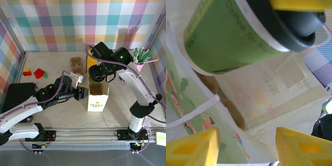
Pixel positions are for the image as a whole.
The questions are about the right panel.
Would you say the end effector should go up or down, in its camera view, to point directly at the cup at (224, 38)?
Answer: Up
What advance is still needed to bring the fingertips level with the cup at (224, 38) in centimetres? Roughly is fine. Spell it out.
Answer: Three centimetres
